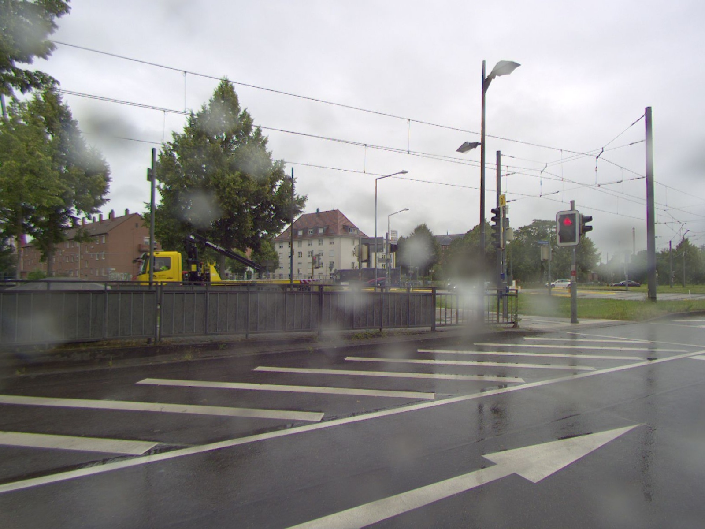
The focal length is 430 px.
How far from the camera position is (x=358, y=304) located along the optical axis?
8.76 m

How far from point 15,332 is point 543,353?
8.18 meters

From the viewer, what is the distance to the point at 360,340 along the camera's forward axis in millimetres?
8345

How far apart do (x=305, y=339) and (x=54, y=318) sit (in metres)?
3.88

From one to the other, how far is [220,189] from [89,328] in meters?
22.0

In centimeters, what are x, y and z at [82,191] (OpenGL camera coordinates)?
(-1573, 407, -2551)

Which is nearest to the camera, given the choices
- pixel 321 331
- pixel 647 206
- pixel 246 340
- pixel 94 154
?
pixel 246 340

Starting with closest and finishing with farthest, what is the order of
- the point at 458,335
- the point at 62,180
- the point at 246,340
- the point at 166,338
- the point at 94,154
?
1. the point at 166,338
2. the point at 246,340
3. the point at 458,335
4. the point at 62,180
5. the point at 94,154

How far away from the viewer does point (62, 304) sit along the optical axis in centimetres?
626

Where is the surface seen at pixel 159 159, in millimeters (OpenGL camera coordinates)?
(-12724, 6634, -28876)

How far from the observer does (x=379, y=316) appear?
29.6ft

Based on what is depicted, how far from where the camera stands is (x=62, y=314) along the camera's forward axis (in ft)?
20.7

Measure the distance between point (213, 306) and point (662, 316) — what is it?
531 inches

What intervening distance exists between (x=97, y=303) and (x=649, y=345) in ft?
32.3

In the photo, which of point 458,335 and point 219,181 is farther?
point 219,181

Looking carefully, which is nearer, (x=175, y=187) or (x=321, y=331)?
(x=321, y=331)

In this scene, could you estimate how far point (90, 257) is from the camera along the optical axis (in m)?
80.0

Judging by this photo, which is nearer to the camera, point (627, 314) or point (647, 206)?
point (627, 314)

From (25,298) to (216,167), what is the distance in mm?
22420

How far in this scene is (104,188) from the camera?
28.1m

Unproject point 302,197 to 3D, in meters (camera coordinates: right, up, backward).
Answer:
(-3.61, 4.72, -31.76)

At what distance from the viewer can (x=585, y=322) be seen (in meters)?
11.9

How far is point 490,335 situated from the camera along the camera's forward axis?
964 centimetres
